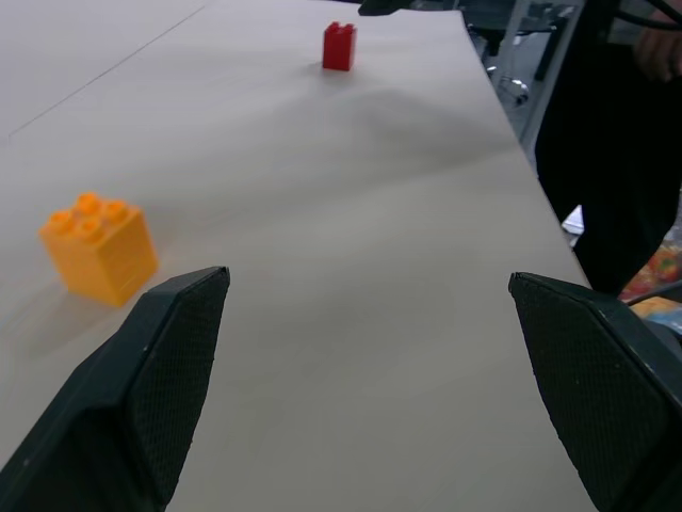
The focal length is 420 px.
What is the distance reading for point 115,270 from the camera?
0.609 ft

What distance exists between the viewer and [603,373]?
0.07 meters

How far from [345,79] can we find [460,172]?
194 millimetres

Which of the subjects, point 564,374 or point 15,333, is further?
point 15,333

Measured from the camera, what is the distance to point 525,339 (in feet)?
0.32

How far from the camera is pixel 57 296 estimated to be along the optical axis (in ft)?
0.65

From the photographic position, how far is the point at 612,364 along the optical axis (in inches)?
2.59

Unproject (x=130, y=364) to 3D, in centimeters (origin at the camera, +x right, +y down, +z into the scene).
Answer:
(-3.1, 1.5, 6.1)

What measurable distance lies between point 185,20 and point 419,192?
0.46m

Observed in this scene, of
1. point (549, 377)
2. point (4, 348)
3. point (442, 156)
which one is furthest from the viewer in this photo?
point (442, 156)

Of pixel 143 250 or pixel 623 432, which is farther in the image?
pixel 143 250

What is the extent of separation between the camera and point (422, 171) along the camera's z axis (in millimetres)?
308

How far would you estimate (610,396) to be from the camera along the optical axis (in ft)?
0.21

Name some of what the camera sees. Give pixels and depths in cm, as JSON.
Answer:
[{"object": "orange cube", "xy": [97, 248], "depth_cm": 17.2}]

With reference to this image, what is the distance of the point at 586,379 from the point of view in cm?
7.1

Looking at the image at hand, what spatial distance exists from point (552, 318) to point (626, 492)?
0.102ft

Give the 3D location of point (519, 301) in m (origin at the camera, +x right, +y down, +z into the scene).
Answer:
(0.042, 0.010, 0.098)
